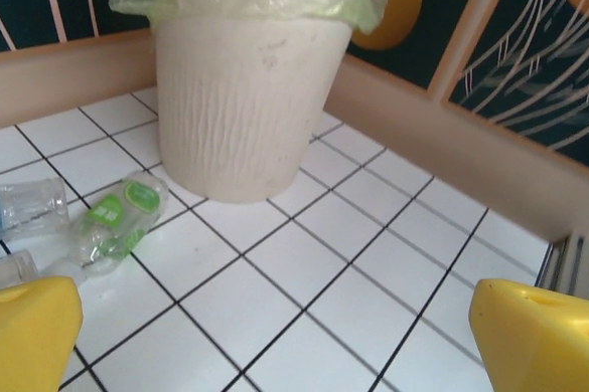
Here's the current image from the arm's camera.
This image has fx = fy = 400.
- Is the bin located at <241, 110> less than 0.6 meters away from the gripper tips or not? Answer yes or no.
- Yes
